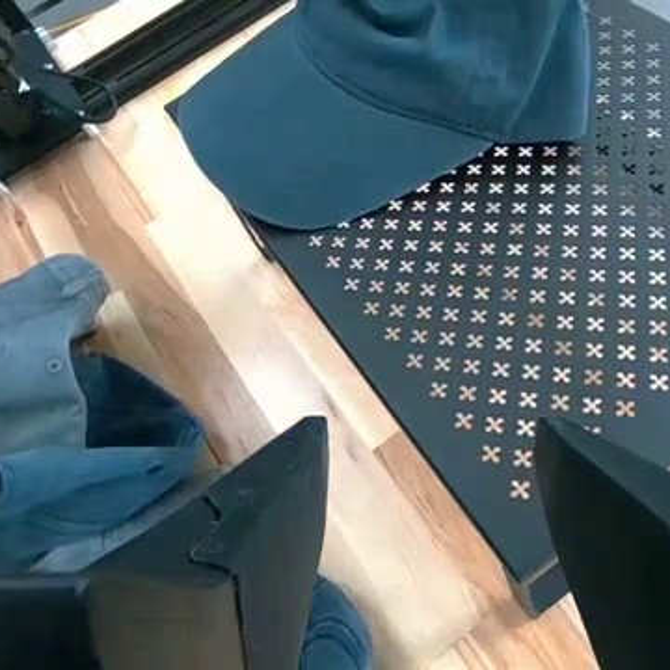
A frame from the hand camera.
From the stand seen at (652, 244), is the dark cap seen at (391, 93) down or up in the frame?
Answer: Up.
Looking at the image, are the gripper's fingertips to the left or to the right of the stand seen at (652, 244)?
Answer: Left.
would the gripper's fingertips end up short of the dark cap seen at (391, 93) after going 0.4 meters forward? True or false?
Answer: False.
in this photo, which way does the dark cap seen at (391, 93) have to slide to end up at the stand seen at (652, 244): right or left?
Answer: Right.
